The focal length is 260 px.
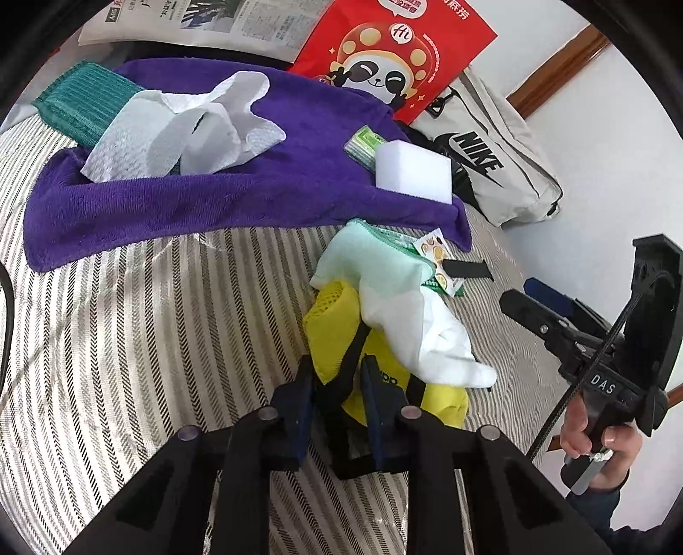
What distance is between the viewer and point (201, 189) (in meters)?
0.105

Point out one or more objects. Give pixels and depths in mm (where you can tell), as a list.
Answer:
- teal cloth (80, 102)
- striped bedcover (149, 342): 96 mm
- white glove (439, 342): 124 mm
- white sponge block (414, 170): 200 mm
- purple towel (170, 205): 102 mm
- yellow mesh bag (333, 325)

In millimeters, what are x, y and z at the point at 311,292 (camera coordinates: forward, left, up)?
(155, 15, 3)

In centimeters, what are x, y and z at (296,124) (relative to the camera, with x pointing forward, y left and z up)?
(22.3, 4.2, 17.6)

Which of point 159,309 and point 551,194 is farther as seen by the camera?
point 551,194

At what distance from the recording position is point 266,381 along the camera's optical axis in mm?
119

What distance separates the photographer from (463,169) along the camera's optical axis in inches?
13.94

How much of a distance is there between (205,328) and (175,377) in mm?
28

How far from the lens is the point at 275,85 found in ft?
0.707

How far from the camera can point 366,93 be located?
0.280 m

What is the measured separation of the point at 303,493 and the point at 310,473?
0.45 inches

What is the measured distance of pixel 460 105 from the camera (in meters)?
0.316

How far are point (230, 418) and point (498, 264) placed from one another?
406 millimetres

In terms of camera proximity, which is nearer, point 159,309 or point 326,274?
point 159,309

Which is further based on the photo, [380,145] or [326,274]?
[380,145]

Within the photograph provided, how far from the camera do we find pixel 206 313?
0.386 feet

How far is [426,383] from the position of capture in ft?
0.380

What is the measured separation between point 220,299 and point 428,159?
8.24 inches
